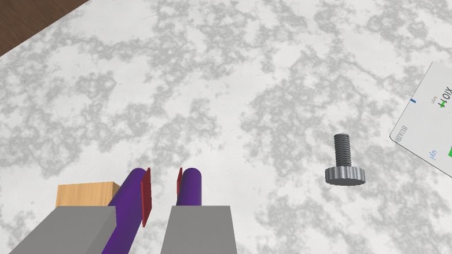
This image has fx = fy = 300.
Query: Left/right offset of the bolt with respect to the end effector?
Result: 112 mm to the right
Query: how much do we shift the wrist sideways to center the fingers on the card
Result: 189 mm to the right
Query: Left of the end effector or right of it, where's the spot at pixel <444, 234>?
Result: Right
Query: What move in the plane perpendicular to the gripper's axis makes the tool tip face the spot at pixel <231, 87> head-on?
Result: 41 mm to the right / 45 mm up
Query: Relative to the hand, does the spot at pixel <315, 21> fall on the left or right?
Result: Right
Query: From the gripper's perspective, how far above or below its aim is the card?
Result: 22 mm up
